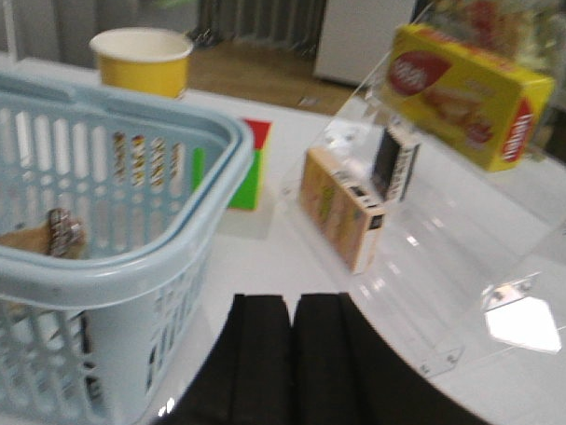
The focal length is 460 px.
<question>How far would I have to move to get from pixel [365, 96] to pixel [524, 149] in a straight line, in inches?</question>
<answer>8.2</answer>
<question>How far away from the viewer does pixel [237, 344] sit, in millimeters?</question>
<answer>91</answer>
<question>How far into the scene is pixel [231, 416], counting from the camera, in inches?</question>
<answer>2.9</answer>
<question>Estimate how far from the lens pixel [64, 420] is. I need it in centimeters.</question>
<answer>34.5</answer>
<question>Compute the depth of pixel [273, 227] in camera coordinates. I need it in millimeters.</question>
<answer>593</answer>
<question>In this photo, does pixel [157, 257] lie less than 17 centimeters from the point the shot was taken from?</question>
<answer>Nope.</answer>
